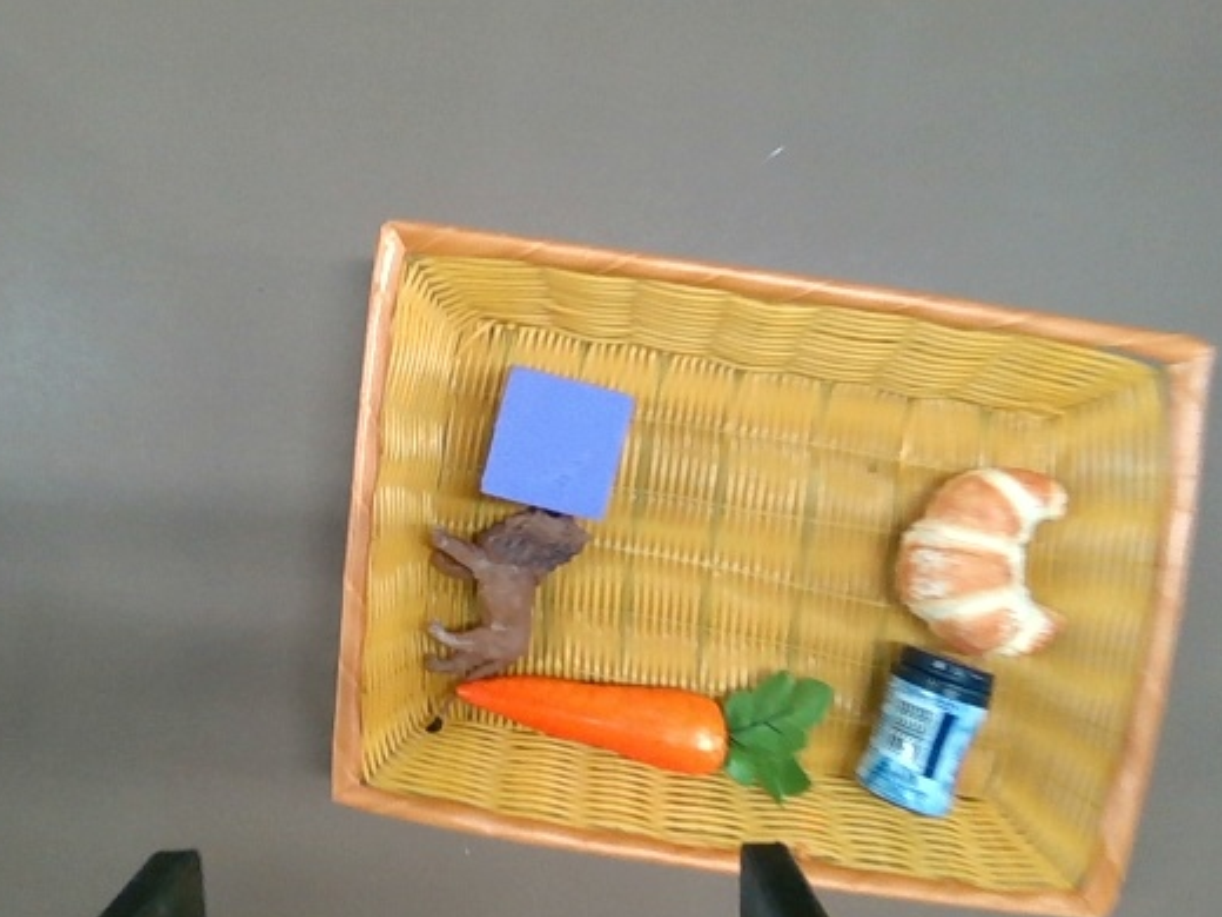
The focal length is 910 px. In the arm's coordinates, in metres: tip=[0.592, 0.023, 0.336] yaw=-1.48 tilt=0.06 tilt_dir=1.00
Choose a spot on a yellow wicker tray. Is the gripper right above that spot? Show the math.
Yellow wicker tray: at (804, 407)
Going straight down, the gripper lands at: (540, 591)
Error right in the image ≈ 0.140 m
Error up in the image ≈ 0.097 m
Image right, in the arm's axes = (cos(yaw), sin(yaw)) = (cos(-1.48), sin(-1.48)) = (0.091, -0.996)
Image up, in the arm's axes = (-sin(yaw), cos(yaw)) = (0.996, 0.091)
Move = error right × image right + error up × image up = 0.140 × (0.091, -0.996) + 0.097 × (0.996, 0.091) = (0.109, -0.131) m
Target = tip + move = (0.592, 0.023) + (0.109, -0.131) = (0.701, -0.108) m
Distance to move = √(0.109² + (-0.131)²) = 0.170 m
Lined up (within 0.02 m)? 0.170 ≥ 0.02, so no
